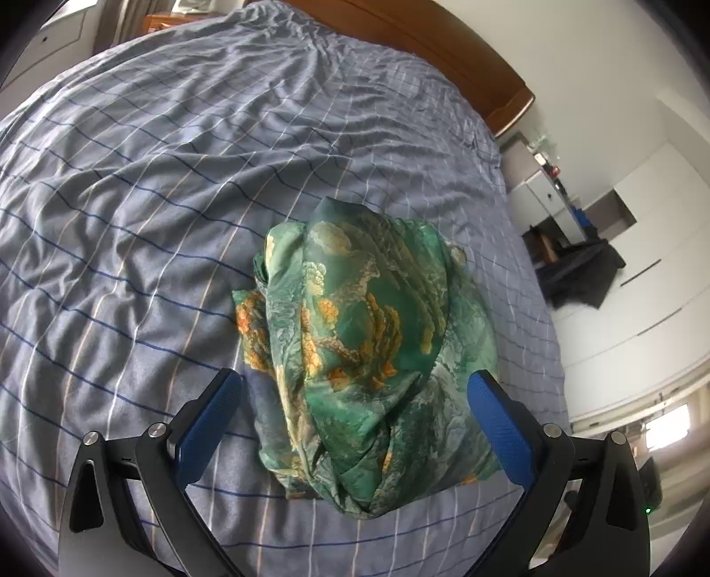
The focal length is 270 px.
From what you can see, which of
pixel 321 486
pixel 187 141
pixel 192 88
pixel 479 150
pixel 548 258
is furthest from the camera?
pixel 548 258

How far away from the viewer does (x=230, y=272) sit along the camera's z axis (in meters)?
0.263

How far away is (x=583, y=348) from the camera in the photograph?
1.633 metres

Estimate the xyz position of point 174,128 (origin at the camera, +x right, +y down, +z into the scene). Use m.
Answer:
(-0.265, -0.246, 0.286)

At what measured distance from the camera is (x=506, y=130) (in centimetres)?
140.6

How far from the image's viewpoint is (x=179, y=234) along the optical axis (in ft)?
0.796

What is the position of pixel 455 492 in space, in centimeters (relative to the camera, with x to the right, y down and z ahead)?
(13.0, 25.0, 25.9)

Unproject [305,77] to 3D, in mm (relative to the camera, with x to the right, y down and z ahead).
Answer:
(-134, -620, 593)

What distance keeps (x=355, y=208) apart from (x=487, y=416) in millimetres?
180

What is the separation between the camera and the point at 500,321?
0.532 meters

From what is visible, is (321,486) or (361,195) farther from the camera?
(361,195)

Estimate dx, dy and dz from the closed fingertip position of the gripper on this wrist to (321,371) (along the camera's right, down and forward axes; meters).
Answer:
(-0.017, 0.009, 0.021)

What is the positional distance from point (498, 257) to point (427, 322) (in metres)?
0.600

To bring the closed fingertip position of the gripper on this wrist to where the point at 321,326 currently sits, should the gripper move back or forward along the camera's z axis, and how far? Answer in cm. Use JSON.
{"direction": "forward", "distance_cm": 3.1}

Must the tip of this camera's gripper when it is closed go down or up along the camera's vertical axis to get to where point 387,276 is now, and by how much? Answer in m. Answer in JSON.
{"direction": "up", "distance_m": 0.047}

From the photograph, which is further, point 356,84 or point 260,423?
point 356,84

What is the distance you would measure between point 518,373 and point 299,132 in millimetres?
659

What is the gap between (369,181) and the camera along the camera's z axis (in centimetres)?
47.3

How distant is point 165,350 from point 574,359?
2548 mm

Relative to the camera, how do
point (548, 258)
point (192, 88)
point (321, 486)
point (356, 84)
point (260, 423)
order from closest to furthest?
point (321, 486), point (260, 423), point (192, 88), point (356, 84), point (548, 258)

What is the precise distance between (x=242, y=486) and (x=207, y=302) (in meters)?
0.175

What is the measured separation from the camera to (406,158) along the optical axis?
2.094 feet

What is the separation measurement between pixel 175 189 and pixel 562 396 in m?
0.994

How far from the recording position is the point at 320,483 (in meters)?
0.135

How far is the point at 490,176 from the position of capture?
1096mm

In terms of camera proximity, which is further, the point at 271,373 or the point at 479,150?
the point at 479,150

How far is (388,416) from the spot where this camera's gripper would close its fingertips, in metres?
0.041
